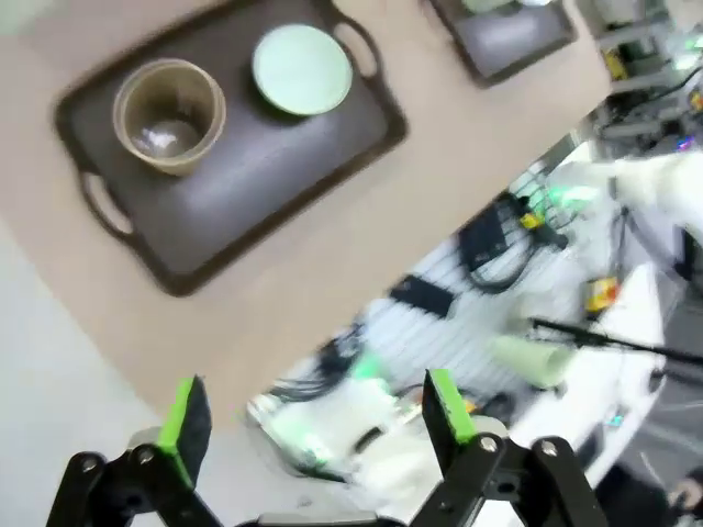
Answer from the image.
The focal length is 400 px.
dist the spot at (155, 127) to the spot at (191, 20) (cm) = 15
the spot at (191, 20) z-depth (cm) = 40
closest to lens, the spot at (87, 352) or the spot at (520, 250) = spot at (87, 352)
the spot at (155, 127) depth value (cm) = 41
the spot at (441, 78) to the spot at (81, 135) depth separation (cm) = 18
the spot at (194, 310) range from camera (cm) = 46
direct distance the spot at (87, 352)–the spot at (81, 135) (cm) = 31
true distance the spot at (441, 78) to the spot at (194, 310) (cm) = 50
